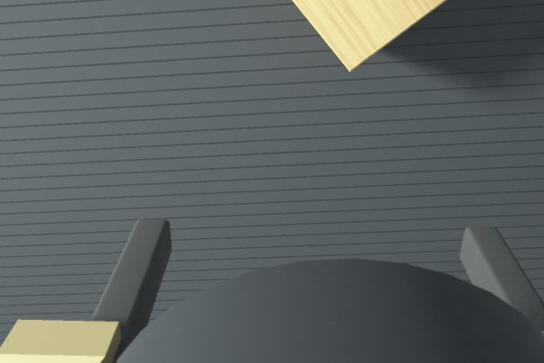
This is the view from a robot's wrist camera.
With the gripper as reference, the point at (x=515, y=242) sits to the right.
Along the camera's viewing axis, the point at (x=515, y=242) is 339 mm out.
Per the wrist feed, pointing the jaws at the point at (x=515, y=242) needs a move down.
